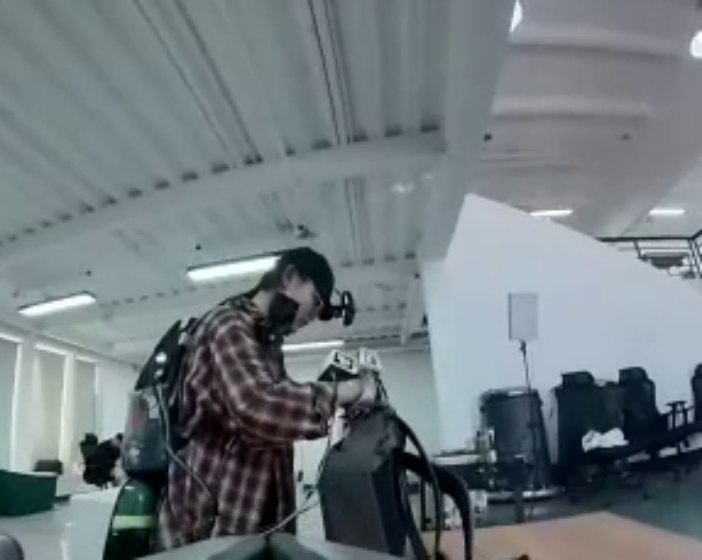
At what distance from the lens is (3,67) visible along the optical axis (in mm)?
1415

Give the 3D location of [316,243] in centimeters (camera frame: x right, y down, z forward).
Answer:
(-34.1, -37.9, 383.0)

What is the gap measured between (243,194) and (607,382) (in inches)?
143.07

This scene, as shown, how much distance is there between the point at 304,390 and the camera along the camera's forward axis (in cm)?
71.3

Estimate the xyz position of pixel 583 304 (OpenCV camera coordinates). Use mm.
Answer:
(2363, 172, 3629)

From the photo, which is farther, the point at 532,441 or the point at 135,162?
the point at 532,441

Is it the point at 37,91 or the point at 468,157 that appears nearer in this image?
the point at 37,91

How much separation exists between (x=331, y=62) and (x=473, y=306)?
253.0cm

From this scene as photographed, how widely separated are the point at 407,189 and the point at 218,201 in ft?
5.08

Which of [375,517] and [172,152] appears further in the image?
[172,152]

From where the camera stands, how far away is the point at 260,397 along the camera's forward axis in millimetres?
691

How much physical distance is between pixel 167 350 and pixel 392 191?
271.1 cm

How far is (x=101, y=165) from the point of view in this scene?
90.47 inches

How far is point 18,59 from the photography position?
1.43 meters

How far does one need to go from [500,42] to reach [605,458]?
3.19 metres

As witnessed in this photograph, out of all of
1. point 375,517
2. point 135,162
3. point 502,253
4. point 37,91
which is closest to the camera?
point 375,517

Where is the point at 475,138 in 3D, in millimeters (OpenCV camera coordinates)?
(812, -918, 2413)

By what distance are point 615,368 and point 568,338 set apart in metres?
0.57

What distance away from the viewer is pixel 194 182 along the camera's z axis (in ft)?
8.73

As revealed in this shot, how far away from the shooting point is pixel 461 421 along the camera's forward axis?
129.72 inches

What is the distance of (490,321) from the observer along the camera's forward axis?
3.59m

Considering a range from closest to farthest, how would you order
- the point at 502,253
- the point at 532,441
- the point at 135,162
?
the point at 135,162
the point at 532,441
the point at 502,253

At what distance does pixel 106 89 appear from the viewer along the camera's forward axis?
1.81m
